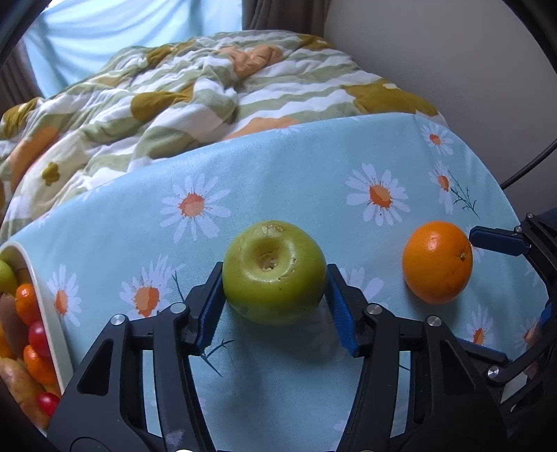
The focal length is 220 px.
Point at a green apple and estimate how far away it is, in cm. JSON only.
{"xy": [274, 271], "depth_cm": 8.7}
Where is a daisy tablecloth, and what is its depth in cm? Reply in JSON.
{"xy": [278, 194], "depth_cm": 15.6}
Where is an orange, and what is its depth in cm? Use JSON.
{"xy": [437, 261], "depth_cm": 9.8}
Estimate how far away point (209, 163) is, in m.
0.165
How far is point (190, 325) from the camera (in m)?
0.069
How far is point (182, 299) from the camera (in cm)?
11.7
